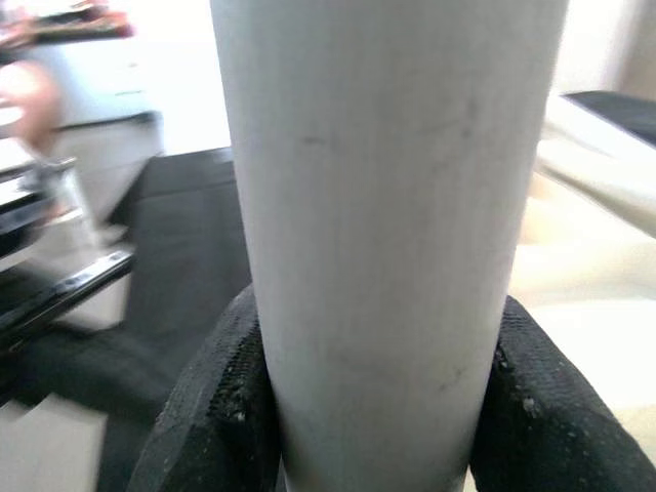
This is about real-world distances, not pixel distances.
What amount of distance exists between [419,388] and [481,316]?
12mm

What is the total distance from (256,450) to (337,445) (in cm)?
1.2

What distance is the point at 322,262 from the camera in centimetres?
5.1

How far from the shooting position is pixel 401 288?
50 mm

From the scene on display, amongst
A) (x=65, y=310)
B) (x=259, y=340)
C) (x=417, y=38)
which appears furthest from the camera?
(x=65, y=310)

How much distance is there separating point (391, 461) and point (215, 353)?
0.031 metres

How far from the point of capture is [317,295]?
52mm

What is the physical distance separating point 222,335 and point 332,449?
0.97 inches

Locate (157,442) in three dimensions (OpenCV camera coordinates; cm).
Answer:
(-2.4, 2.7, 5.7)

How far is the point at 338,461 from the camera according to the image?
2.42 inches

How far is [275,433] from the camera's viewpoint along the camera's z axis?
0.218 ft

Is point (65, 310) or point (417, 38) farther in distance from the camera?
point (65, 310)

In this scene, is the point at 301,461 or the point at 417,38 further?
the point at 301,461

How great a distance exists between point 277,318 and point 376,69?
0.033 metres

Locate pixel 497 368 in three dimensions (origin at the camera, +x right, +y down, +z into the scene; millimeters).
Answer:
(25, 19, 62)

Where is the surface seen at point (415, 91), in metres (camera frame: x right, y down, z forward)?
(0.009, -0.016, 0.045)

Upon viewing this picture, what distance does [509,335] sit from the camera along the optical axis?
0.065 m

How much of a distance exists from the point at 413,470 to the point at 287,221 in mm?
42

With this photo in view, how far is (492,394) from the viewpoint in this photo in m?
0.062

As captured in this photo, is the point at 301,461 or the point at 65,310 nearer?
the point at 301,461

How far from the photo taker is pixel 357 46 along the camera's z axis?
0.147ft

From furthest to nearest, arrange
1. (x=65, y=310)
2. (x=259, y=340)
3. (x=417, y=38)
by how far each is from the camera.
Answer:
(x=65, y=310) > (x=259, y=340) > (x=417, y=38)

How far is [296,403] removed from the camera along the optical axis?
0.060 metres
